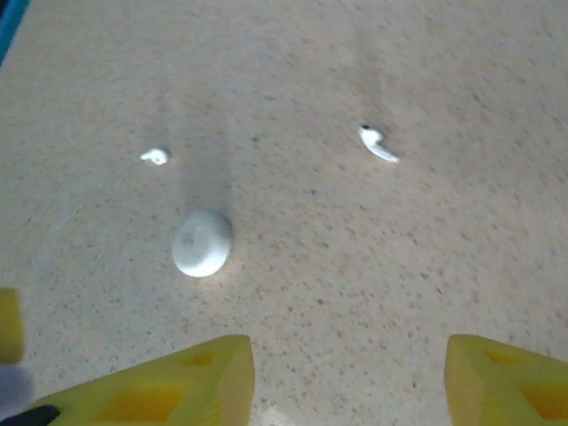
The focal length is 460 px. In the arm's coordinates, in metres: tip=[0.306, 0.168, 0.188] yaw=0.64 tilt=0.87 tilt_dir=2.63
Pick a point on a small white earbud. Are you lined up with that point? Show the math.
Small white earbud: pixel (372, 139)
Going straight down, the gripper lands at: (493, 343)
Error right in the image ≈ -0.061 m
Error up in the image ≈ 0.127 m
Image right, in the arm's axes = (cos(yaw), sin(yaw)) = (cos(0.64), sin(0.64)) = (0.802, 0.597)
Image up, in the arm's axes = (-sin(yaw), cos(yaw)) = (-0.597, 0.802)
Move = error right × image right + error up × image up = -0.061 × (0.802, 0.597) + 0.127 × (-0.597, 0.802) = (-0.125, 0.065) m
Goal = tip + move = (0.306, 0.168) + (-0.125, 0.065) = (0.181, 0.233) m
Distance to move = √((-0.125)² + 0.065²) = 0.141 m
Lined up (within 0.02 m)? 0.141 ≥ 0.02, so no
